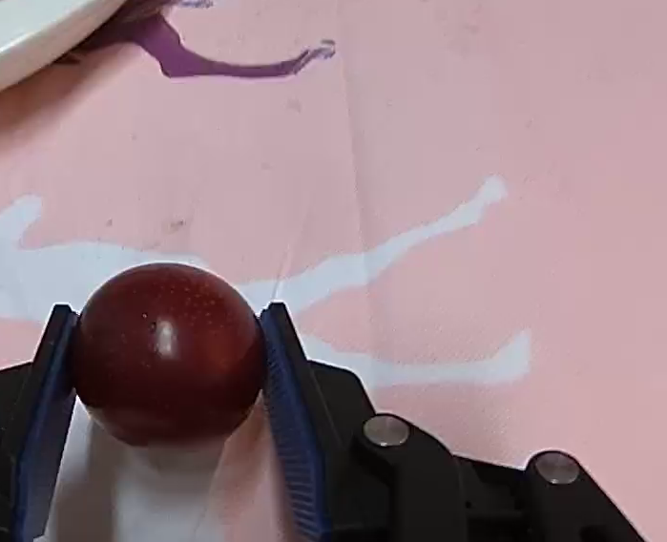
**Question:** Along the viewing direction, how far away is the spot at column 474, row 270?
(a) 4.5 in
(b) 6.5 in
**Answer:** b

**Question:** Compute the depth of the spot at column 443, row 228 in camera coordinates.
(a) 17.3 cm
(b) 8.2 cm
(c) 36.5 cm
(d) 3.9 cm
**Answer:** a

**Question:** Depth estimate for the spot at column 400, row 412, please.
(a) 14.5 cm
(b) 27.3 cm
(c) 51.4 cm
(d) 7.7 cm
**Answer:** a

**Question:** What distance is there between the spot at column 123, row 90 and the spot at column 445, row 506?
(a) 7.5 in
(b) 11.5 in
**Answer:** a

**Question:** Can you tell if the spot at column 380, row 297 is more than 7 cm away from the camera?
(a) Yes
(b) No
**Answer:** a

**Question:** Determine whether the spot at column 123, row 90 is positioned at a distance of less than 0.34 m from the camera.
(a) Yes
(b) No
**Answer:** a

